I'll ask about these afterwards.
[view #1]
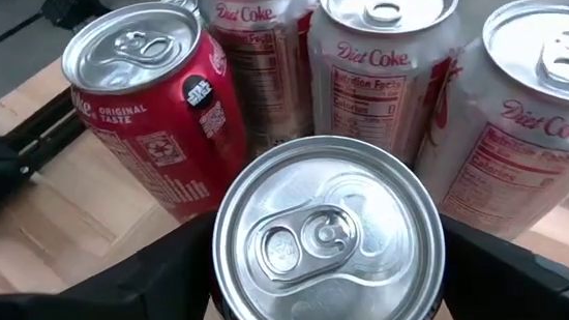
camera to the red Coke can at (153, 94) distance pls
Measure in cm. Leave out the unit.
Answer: 12.2
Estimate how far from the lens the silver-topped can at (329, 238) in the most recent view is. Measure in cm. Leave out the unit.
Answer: 7.8
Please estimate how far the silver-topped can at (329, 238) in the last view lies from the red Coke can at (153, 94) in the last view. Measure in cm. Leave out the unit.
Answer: 8.4
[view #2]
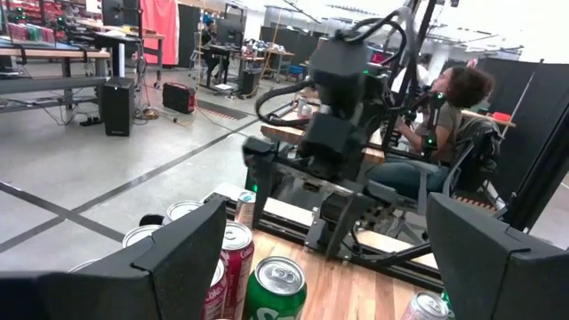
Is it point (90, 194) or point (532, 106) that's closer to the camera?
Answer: point (90, 194)
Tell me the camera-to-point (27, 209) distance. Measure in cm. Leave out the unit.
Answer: 191.6
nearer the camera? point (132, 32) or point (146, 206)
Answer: point (146, 206)
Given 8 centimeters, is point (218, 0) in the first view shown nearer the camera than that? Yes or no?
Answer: no
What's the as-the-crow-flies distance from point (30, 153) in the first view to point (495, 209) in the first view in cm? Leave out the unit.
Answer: 52.9
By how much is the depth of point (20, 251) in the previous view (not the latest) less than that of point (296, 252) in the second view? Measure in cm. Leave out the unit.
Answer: 37.2
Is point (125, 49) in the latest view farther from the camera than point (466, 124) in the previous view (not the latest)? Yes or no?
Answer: yes
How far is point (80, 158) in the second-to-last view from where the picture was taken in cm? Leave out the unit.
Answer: 45.9
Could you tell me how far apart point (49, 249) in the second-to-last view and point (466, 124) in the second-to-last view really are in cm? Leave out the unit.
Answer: 44.4
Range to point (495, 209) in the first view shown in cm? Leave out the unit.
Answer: 14.0
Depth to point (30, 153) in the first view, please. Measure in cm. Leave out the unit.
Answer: 45.2
